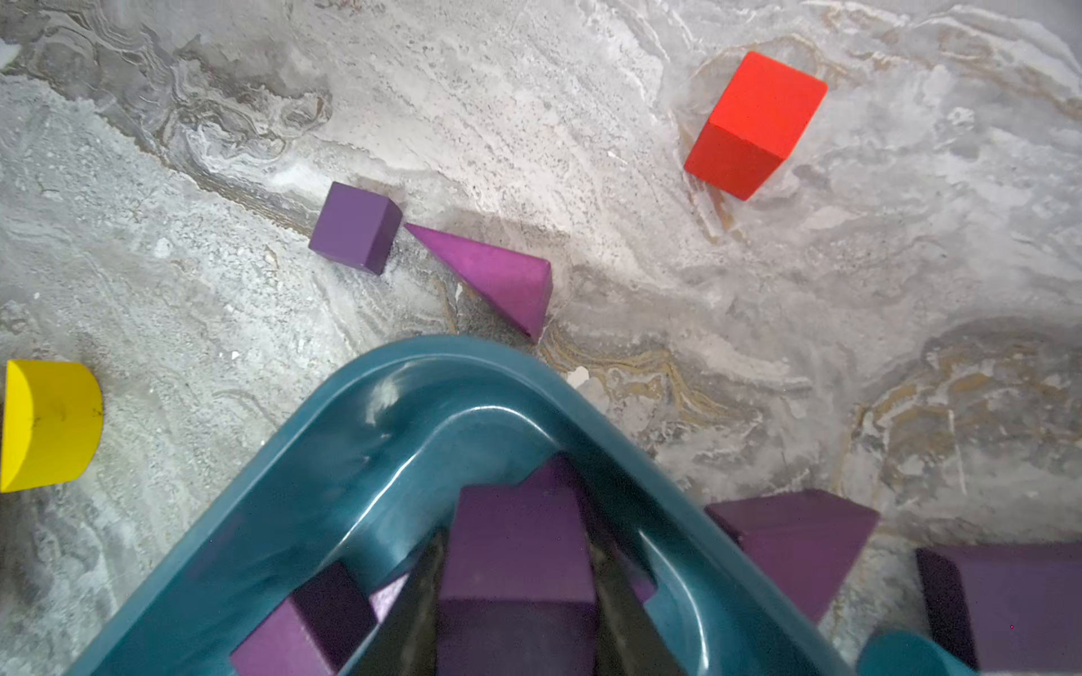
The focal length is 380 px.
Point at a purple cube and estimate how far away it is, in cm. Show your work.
Location: (358, 221)
Opposite edges: (343, 264), (369, 191)
Apparent span = sqrt((369 - 343)**2 + (264 - 191)**2) = 77 px
Real span ~ 3.1 cm
Depth = focal length * real span / apparent span = 380 * 3.1 / 77 = 15.3 cm
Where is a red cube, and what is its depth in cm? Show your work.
Location: (772, 97)
Opposite edges: (717, 104), (793, 148)
Apparent span = sqrt((793 - 717)**2 + (148 - 104)**2) = 88 px
Real span ~ 2.9 cm
Depth = focal length * real span / apparent span = 380 * 2.9 / 88 = 12.5 cm
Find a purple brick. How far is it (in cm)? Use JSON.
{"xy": [306, 639], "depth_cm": 12.3}
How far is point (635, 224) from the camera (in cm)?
16.0
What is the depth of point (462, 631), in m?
0.07
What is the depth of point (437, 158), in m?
0.18
